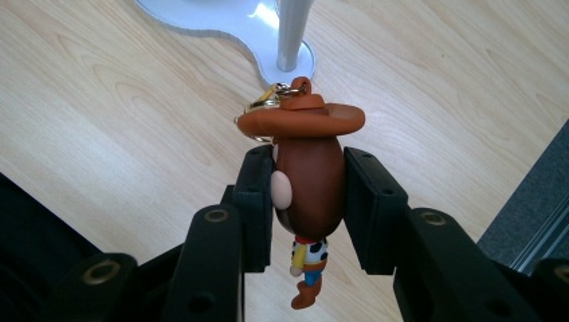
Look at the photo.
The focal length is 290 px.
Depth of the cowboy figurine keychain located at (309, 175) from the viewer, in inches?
3.6 in.
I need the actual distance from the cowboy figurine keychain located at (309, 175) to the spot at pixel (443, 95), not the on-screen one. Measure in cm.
29.3 cm.
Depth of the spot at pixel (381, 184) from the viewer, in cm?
8.0 cm.
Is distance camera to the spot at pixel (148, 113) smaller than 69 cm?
Yes.
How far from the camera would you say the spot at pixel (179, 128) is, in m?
0.299 m.
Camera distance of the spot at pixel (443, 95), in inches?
12.6 in.
